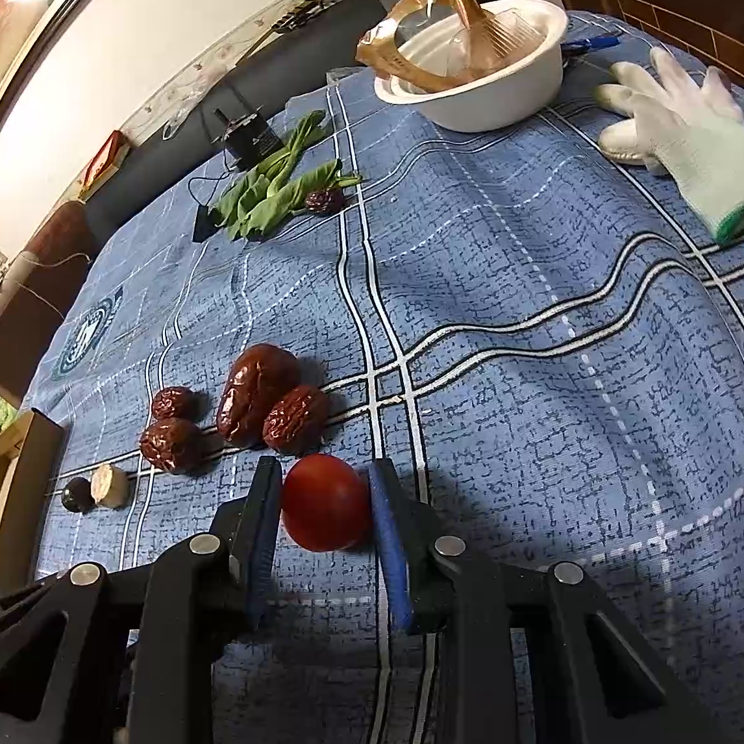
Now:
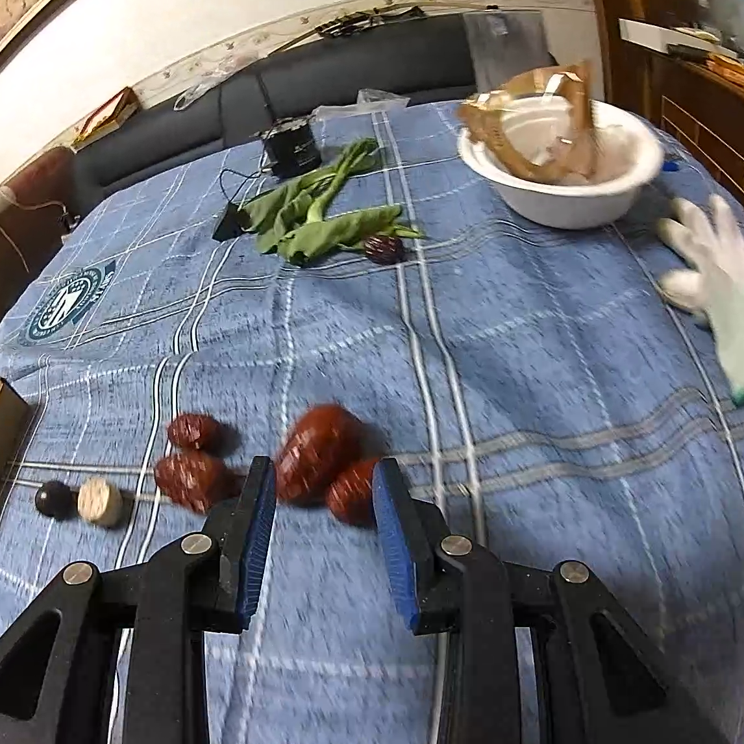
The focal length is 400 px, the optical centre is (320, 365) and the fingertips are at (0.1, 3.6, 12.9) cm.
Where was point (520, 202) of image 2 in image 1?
[440, 115]
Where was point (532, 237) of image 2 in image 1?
[466, 147]
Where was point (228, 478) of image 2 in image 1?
[199, 436]
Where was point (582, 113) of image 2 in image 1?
[466, 10]
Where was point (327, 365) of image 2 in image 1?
[278, 317]
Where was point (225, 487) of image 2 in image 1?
[190, 443]
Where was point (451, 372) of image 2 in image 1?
[373, 287]
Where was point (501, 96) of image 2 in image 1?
[388, 24]
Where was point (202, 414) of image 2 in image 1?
[178, 387]
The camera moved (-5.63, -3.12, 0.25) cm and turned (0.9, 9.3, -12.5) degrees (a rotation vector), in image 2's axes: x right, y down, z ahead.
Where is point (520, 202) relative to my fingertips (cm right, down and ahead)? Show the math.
Same point in image 1: (440, 115)
Lens distortion: large, but it mostly cancels out here
With the camera's turn undone = (440, 115) rotated by (-0.9, -9.3, 12.5) degrees = (419, 158)
Shift in x = 419 − 520 = -101 px
Pixels from centre = 419 − 320 = 99 px
Depth = (focal length × move right − pixels from centre × move ahead) ÷ shift = (400 × (-5.63) − 99 × 0.25) ÷ (-101) = (-2252 − 24.75) ÷ (-101) = -2276.75 ÷ (-101) = 22.5 cm
Right of the camera ≈ 13.3 cm
Down from the camera ≈ -10.8 cm
Offset = (right, down, depth) − fingertips = (13.3, -10.8, 22.5) − (0.1, 3.6, 12.9) = (13.2, -14.4, 9.6) cm
Between the fingers? no
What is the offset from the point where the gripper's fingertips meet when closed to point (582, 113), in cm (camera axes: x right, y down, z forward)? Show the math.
Same point in image 1: (466, 10)
Lens distortion: too large to triangulate
Estimated depth ≈ 16.8 cm
Right of the camera ≈ 15.9 cm
Down from the camera ≈ -15.3 cm
Offset = (right, down, depth) − fingertips = (15.9, -15.3, 16.8) − (0.1, 3.6, 12.9) = (15.8, -18.9, 3.9) cm
Between the fingers? no
